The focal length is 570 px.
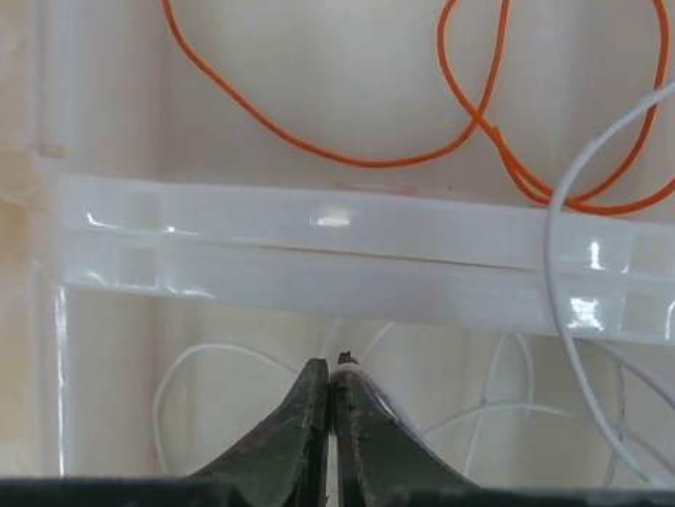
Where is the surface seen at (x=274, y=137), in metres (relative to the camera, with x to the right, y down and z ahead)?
(-0.019, -0.035, 0.176)

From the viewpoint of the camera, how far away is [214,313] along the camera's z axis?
0.603 ft

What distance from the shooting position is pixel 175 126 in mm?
179

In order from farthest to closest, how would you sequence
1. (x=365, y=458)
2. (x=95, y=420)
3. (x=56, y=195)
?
(x=95, y=420) → (x=56, y=195) → (x=365, y=458)

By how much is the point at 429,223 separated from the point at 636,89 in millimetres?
103

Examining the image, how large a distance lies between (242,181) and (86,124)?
0.159ft

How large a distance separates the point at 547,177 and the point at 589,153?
1.3 cm

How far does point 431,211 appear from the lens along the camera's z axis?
98mm

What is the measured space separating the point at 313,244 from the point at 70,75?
84mm

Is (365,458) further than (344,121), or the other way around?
(344,121)

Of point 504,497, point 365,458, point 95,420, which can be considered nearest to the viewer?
point 504,497

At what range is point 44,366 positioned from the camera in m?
0.195

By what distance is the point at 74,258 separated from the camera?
10.7 cm

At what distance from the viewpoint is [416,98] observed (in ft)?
0.558

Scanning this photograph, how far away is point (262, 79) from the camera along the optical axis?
0.175m

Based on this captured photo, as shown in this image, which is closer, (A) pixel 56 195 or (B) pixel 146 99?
(A) pixel 56 195

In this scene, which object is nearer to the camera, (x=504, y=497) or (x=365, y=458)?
(x=504, y=497)

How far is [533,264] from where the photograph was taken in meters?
0.097

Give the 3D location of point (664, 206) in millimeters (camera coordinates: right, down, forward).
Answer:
(95, -14, 164)

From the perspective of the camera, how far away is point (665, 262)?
0.093 meters

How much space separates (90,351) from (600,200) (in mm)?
151

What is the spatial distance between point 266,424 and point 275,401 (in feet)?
0.295

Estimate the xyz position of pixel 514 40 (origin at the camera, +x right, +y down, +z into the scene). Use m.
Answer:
(0.051, -0.061, 0.165)
